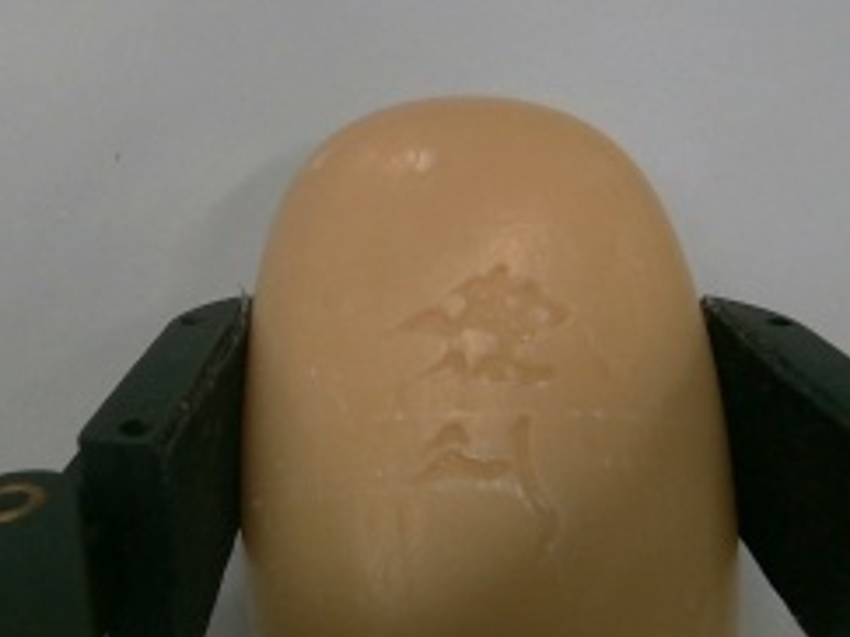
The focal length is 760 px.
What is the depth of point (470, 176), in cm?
8.9
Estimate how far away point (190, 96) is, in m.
0.14
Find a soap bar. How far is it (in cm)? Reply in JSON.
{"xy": [491, 505], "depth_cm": 7.4}
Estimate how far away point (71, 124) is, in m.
0.13
